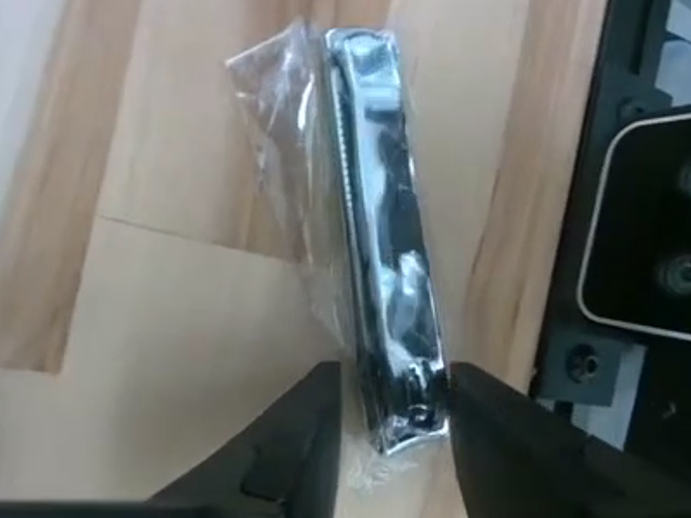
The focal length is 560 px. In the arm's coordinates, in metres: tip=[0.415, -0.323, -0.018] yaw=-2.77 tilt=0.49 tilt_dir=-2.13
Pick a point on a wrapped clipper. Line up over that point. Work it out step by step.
Wrapped clipper: at (378, 319)
Going straight down, the gripper lands at: (401, 387)
Offset right in the image ~ -0.012 m
Offset up in the image ~ 0.015 m
Image right, in the arm's axes = (cos(yaw), sin(yaw)) = (cos(-2.77), sin(-2.77)) = (-0.932, -0.363)
Image up, in the arm's axes = (-sin(yaw), cos(yaw)) = (0.363, -0.932)
Move = offset right * image right + offset up * image up = -0.012 * (-0.932, -0.363) + 0.015 * (0.363, -0.932) = (0.017, -0.010) m
New position = tip + move = (0.415, -0.323) + (0.017, -0.010) = (0.432, -0.333) m
Distance to move = sqrt(0.017**2 + (-0.010)**2) = 0.01972 m
Lined up before moving (within 0.02 m)? 0.01972 < 0.02, so yes
